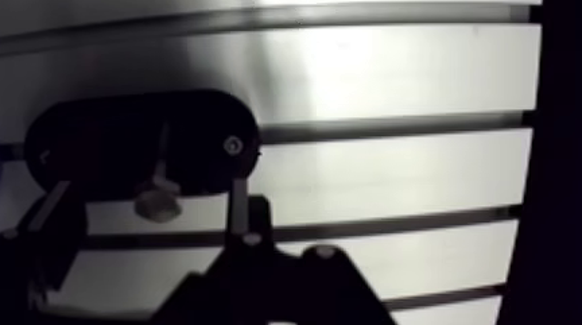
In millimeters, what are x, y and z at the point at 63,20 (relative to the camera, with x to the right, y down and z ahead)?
(-94, -59, 194)

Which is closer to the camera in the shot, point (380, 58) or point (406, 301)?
point (380, 58)

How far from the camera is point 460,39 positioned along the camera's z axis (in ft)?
0.692

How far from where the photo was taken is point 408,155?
231 millimetres

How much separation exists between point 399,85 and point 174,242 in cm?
12.7

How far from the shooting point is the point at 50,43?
203 mm

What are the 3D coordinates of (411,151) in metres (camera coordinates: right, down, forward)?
(0.055, -0.005, 0.230)

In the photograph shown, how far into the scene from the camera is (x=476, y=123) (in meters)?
0.234

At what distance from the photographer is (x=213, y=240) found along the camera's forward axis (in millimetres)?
244

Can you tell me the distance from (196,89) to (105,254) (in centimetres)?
9.6

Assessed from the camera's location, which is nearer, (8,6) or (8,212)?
(8,6)

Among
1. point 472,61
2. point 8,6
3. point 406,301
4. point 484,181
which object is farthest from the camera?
point 406,301

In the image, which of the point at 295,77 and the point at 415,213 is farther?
the point at 415,213

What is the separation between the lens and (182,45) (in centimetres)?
20.3

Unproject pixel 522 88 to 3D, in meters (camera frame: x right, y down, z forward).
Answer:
(0.108, -0.033, 0.221)

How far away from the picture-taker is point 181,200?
23.1 cm

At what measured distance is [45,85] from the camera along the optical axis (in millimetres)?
204

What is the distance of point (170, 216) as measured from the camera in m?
0.176

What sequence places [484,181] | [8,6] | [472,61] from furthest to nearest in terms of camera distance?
[484,181] > [472,61] > [8,6]

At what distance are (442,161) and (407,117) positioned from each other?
26 millimetres

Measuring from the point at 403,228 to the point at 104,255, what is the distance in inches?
5.80

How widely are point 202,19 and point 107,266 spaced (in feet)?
0.423

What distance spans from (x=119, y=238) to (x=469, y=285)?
0.184m
